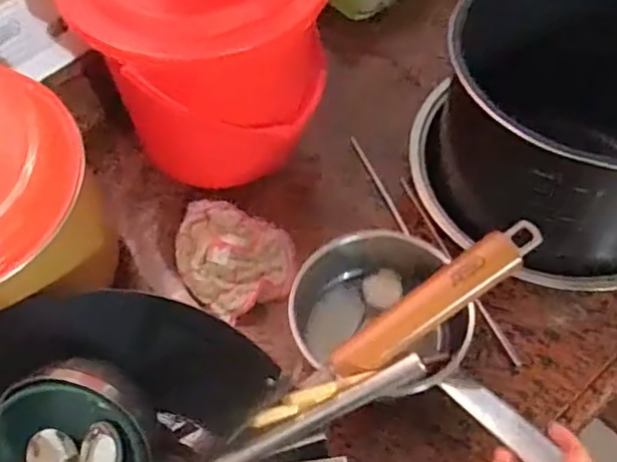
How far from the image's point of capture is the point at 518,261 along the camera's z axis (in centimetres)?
45.3

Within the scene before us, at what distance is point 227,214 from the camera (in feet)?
2.090

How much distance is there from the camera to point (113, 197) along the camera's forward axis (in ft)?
2.110

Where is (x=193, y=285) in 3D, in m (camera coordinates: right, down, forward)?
(-0.114, 0.056, 0.592)

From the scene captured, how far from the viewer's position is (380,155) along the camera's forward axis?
0.701 metres

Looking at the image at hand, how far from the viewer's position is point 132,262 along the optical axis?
0.602 meters

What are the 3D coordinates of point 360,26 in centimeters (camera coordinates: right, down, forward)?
(6.2, -24.9, 83.2)

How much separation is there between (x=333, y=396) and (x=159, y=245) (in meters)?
0.294

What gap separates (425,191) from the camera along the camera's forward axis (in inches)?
23.76

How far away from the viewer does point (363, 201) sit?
0.665 metres

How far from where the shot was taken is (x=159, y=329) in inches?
20.02

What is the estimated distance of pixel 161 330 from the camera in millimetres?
509

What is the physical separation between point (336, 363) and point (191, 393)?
0.538 ft

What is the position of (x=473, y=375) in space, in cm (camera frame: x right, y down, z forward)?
(15.1, 13.7, 56.2)
